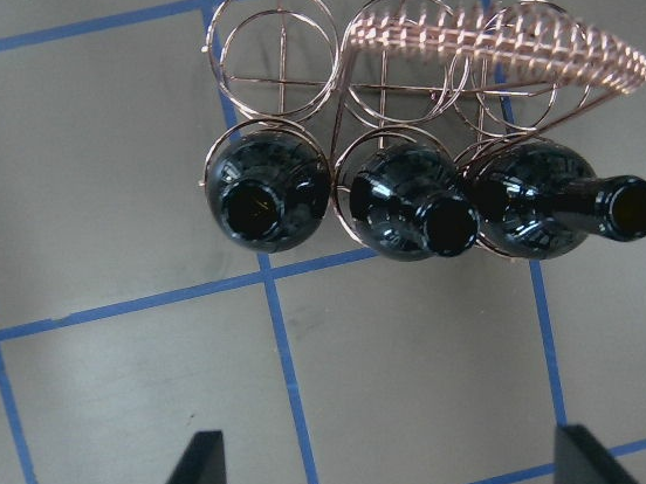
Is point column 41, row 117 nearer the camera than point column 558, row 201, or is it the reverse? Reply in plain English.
Point column 558, row 201 is closest.

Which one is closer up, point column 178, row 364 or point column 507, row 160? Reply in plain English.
Point column 507, row 160 is in front.

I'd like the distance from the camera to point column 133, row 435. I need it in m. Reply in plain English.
It's roughly 0.498 m from the lens.

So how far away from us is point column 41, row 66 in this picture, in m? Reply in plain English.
0.465 m or so.

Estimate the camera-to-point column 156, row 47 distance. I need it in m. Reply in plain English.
Estimated at 0.466 m.

